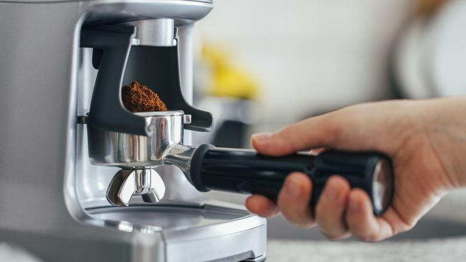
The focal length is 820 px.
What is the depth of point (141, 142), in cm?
53.4
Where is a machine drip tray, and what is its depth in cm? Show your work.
Position in the image: (165, 216)
Opposite edges: (92, 216), (250, 215)
Size in pixels = √((250 - 92)² + (216 - 215)²) = 158 px
True size ≈ 11.5 cm
Depth = focal length × true size / size in pixels = 820 × 11.5 / 158 = 59.7 cm
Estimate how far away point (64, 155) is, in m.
0.530
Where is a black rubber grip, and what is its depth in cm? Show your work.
Position in the image: (280, 167)
Opposite edges: (190, 169), (391, 176)
Size in pixels = √((391 - 190)² + (176 - 169)²) = 201 px
True size ≈ 12.3 cm
Depth = focal length × true size / size in pixels = 820 × 12.3 / 201 = 50.2 cm
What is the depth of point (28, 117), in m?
0.540
